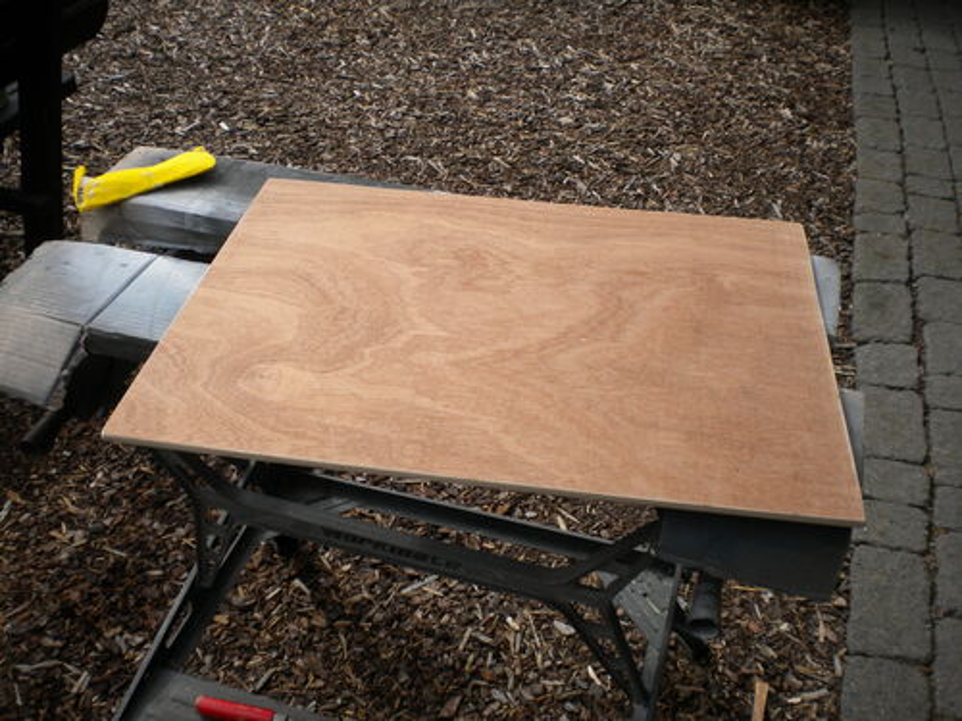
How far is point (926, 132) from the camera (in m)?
3.310
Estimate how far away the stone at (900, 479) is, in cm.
206.3
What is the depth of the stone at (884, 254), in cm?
273.3
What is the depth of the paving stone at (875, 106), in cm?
349.7
